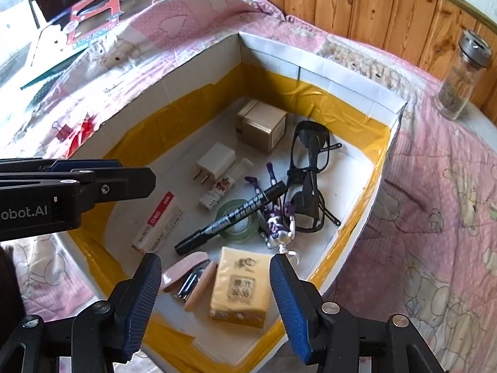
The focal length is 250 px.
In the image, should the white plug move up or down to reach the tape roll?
Down
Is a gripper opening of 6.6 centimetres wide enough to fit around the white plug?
Yes
